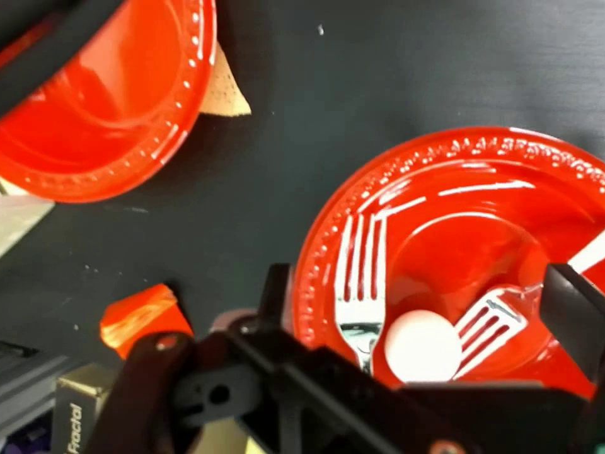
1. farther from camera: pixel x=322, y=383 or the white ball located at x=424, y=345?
I think the white ball located at x=424, y=345.
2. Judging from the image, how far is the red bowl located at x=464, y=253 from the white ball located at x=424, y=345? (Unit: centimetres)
Straight line: 5.4cm.
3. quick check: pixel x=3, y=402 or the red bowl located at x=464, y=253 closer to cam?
Pretty sure it's the red bowl located at x=464, y=253.
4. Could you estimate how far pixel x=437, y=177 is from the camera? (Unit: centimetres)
Roughly 21.1cm from the viewpoint.
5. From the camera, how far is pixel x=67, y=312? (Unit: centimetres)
Depth: 32.7cm.
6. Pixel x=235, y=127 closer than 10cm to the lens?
Nope.
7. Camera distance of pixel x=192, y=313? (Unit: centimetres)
It's about 30.1cm away.
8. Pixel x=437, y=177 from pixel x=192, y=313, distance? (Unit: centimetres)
The distance is about 17.9cm.
